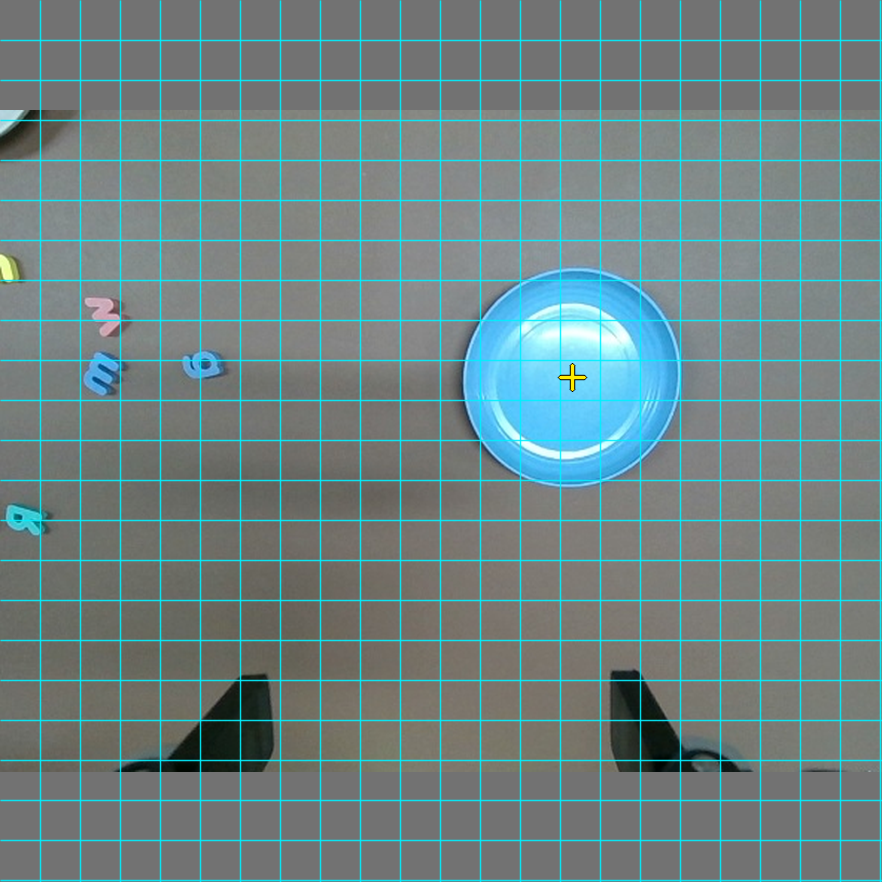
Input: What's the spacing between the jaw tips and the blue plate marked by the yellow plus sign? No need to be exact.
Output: 42 centimeters
